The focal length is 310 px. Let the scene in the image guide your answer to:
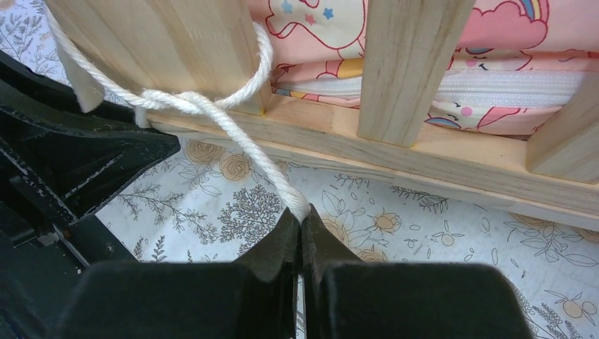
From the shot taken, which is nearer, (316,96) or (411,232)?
(316,96)

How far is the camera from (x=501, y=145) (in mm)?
133

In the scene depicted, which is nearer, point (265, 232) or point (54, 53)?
point (265, 232)

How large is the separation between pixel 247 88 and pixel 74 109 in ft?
0.39

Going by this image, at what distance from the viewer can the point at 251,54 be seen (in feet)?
0.42

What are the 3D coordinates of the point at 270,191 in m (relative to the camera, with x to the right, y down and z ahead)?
(-0.028, 0.016, 0.272)

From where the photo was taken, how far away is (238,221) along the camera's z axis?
0.865 feet

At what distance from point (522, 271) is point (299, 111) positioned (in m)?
0.21

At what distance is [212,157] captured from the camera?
0.961ft

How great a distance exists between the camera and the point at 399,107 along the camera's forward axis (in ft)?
0.38

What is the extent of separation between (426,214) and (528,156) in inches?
5.03

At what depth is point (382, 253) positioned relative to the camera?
9.44 inches

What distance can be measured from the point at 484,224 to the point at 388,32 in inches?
8.14

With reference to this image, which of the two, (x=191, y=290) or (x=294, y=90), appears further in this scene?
(x=294, y=90)

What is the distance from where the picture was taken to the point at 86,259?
0.27 meters

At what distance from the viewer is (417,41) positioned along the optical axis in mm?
91

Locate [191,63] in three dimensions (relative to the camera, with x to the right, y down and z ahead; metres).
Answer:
(-0.048, -0.047, 0.131)
